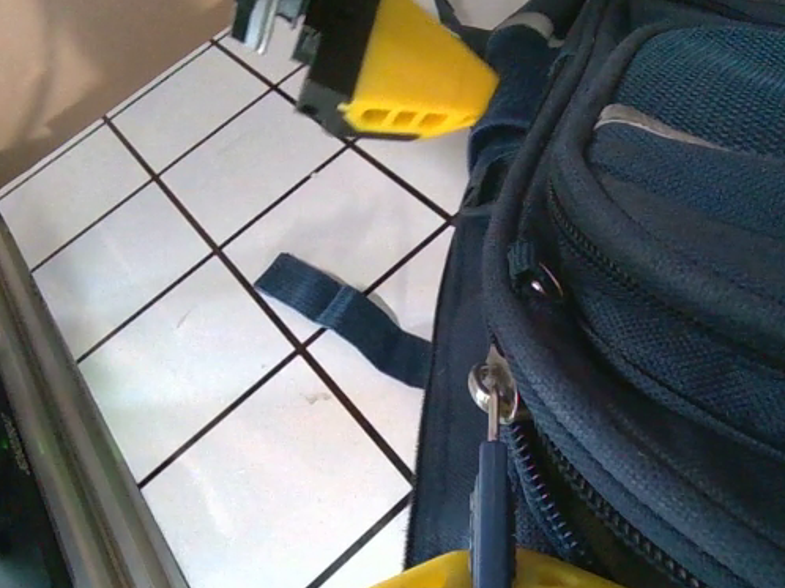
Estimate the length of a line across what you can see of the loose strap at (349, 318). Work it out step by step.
Actual size ≈ 2.4 cm
Edges: (339, 335), (366, 294)
Size in the image = sqrt((366 - 339)^2 + (335 - 294)^2) = 49 px
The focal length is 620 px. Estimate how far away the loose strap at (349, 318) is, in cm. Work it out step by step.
Depth = focal length * actual size / size in the image = 620 * 2.4 / 49 = 30.4 cm
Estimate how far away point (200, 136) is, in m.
0.417
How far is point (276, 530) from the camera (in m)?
0.259
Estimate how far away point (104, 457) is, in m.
0.303
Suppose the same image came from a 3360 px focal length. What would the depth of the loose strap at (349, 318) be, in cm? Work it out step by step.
Depth = focal length * actual size / size in the image = 3360 * 2.4 / 49 = 164.6 cm
